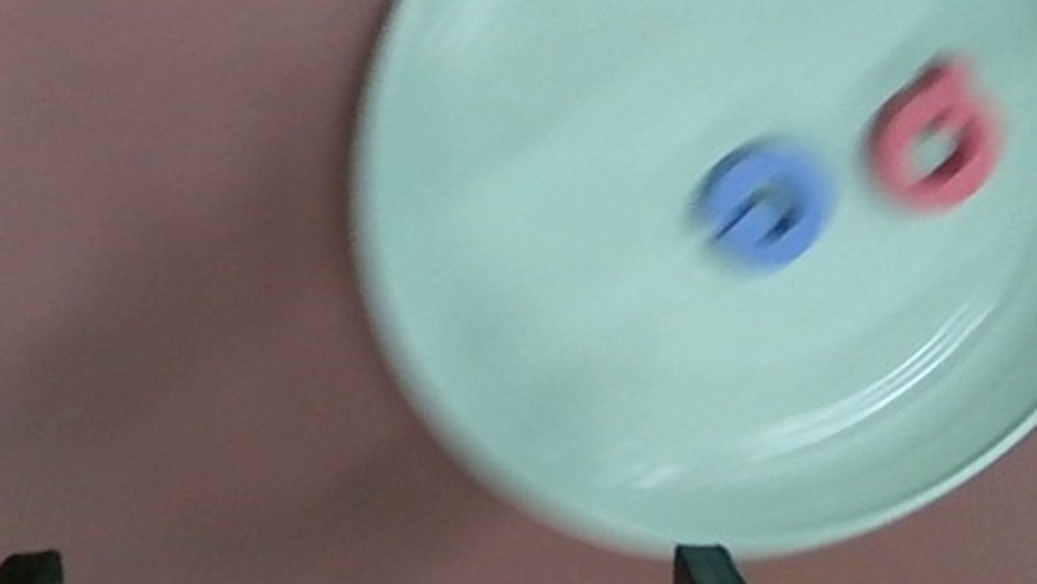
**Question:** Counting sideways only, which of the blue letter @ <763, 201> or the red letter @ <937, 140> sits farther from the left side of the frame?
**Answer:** The red letter.

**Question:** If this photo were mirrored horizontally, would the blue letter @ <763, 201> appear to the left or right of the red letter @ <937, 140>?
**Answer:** Right.

